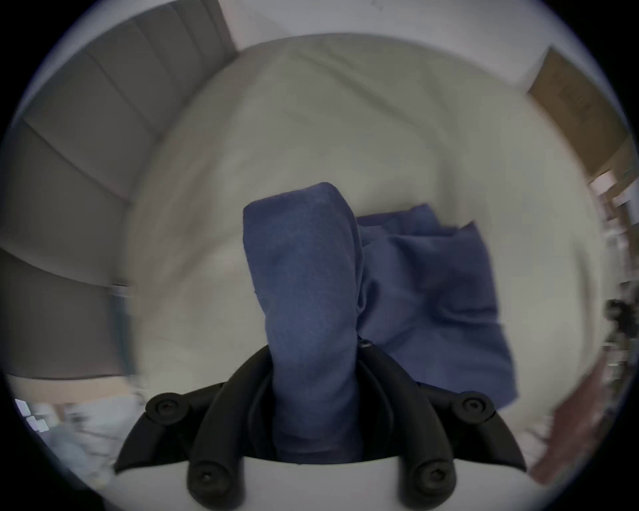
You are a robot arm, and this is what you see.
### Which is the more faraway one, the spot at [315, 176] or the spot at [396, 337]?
the spot at [315, 176]

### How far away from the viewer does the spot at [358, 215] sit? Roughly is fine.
~16 cm

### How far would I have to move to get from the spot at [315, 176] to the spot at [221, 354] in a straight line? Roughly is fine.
~20 cm

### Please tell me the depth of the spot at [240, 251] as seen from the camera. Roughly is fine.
~17 cm

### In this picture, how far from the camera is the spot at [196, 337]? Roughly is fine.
~16 cm

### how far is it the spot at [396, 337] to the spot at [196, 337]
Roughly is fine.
~20 cm

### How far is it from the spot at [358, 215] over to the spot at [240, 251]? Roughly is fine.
~12 cm

